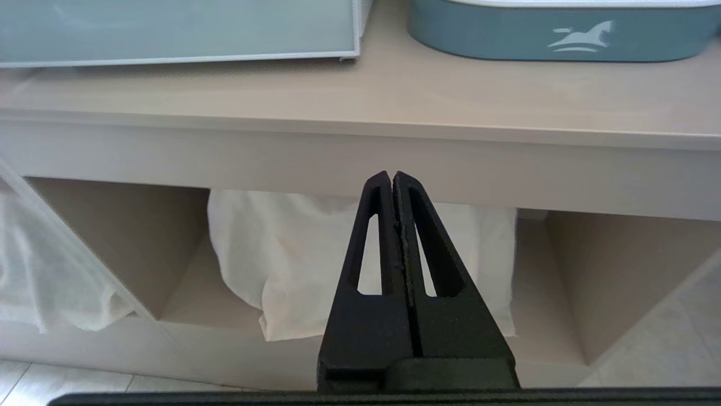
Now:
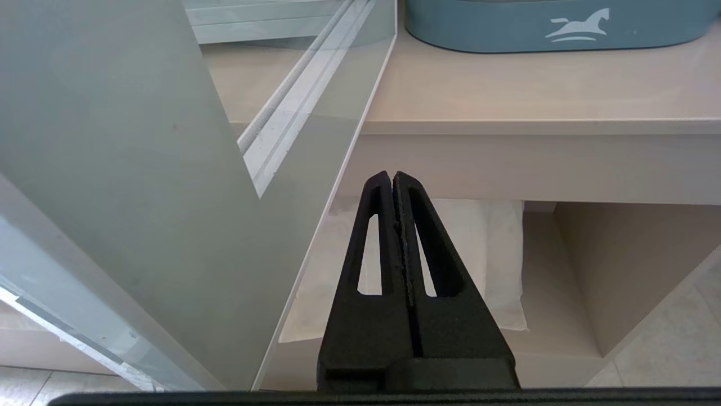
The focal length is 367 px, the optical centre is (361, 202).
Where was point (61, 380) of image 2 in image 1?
[39, 373]
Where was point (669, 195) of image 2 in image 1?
[662, 209]
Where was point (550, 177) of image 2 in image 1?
[546, 186]
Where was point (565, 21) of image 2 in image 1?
[567, 32]
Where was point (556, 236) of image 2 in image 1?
[546, 244]
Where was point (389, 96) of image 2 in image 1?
[390, 98]
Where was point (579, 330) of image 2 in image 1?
[566, 338]
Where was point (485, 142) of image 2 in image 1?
[484, 149]
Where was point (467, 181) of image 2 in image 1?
[464, 187]
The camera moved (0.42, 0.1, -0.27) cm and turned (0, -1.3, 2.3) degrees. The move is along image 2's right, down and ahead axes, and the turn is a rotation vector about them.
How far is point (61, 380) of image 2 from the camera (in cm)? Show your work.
In image 1: (39, 373)
Lens distortion: small
With the camera's turn undone = (39, 373) rotated by (0, 1.3, -2.3) degrees = (60, 382)
Disparity in y = 382 - 380 = 2 px, too small to triangulate
Estimated depth ≈ 107.0 cm
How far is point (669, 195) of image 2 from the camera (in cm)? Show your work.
In image 1: (662, 209)
Lens distortion: small
With the camera's turn undone = (662, 209) rotated by (0, 1.3, -2.3) degrees = (676, 197)
Disparity in x = 676 - 669 = 7 px, too small to triangulate
Estimated depth ≈ 35.5 cm
